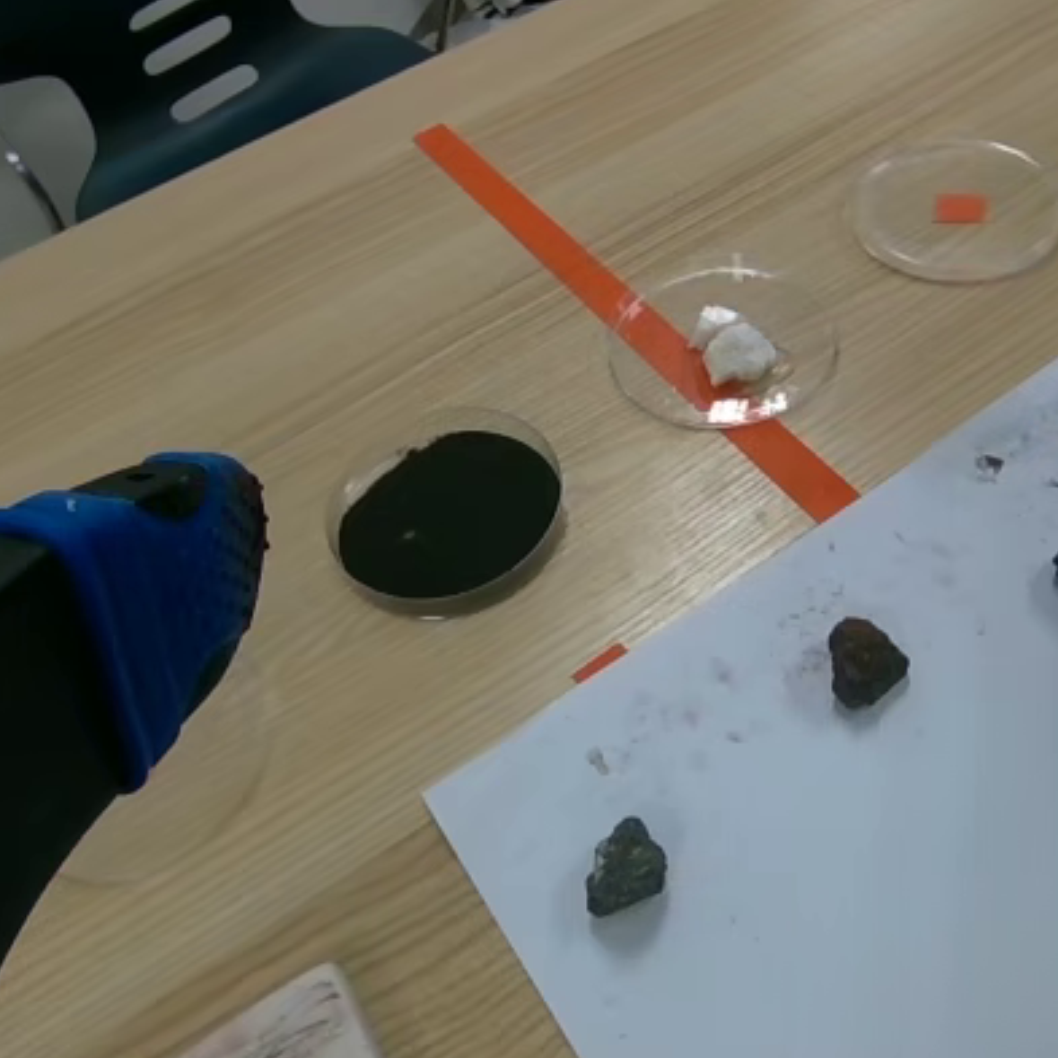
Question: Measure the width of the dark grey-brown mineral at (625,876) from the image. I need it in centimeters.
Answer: 2.2 cm

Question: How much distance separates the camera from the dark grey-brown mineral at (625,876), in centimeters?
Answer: 29.0 cm

